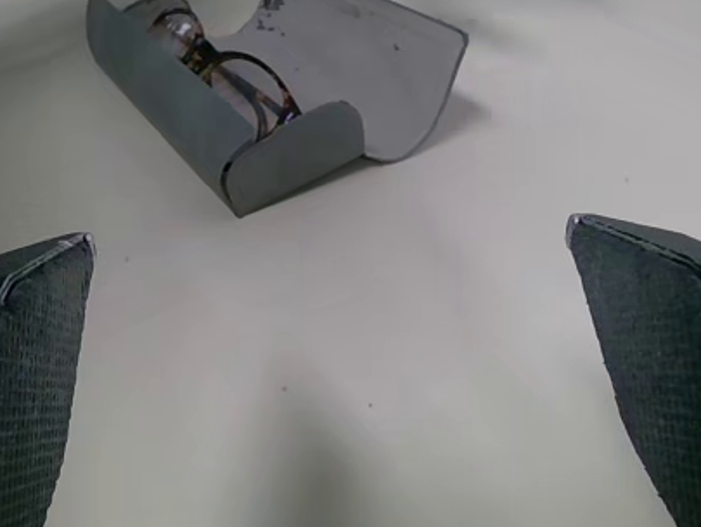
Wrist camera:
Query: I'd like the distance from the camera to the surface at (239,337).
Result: 189 millimetres
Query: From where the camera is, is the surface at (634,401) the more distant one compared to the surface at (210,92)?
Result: No
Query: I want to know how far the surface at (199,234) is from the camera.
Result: 223 millimetres
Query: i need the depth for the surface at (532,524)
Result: 154 millimetres
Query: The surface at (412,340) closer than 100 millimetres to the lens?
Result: No
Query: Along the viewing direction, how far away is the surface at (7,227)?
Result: 220 millimetres
